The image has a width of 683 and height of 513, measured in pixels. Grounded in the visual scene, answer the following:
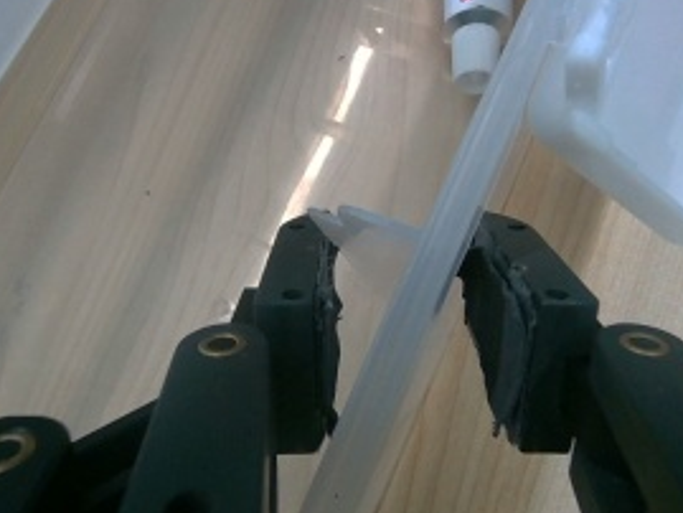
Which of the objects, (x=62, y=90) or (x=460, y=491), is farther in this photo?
(x=62, y=90)

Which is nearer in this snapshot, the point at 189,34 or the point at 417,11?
the point at 417,11

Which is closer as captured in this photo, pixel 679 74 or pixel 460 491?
pixel 679 74

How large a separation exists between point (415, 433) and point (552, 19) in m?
0.117

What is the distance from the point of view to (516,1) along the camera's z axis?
0.612ft

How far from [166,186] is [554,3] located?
153 millimetres

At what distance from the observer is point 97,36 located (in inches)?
8.82

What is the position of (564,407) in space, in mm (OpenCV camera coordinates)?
(33, 23, 80)

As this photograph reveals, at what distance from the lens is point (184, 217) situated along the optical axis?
0.193 meters

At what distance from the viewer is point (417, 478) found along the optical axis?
0.502 ft

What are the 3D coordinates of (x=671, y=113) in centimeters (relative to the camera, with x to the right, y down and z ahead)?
(6.1, -2.6, 9.9)

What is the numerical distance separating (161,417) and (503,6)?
153 mm

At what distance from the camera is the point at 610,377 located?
0.068 meters

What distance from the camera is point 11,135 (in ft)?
0.724

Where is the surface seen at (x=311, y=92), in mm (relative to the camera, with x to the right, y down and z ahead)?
(-10, -57, 195)

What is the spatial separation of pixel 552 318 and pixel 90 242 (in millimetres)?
172

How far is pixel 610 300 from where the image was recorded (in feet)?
0.504

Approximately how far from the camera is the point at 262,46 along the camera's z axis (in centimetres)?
20.4

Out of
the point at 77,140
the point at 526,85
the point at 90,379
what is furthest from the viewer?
the point at 77,140

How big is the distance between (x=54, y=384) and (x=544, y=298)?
17.2 centimetres

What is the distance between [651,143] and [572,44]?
0.109 feet

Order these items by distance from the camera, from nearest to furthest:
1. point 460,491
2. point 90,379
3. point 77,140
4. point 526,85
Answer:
1. point 526,85
2. point 460,491
3. point 90,379
4. point 77,140

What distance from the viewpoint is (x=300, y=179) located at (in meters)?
0.187
